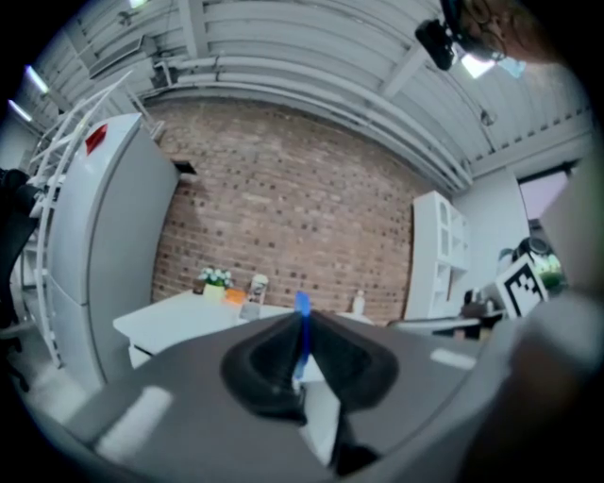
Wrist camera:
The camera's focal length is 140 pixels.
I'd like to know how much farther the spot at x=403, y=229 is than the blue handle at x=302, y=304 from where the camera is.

about 1120 mm

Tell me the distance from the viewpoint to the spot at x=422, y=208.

about 1141 mm

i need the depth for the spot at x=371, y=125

about 1118 mm

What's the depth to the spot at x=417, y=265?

about 1101 mm

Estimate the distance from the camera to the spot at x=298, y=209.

about 1001 mm

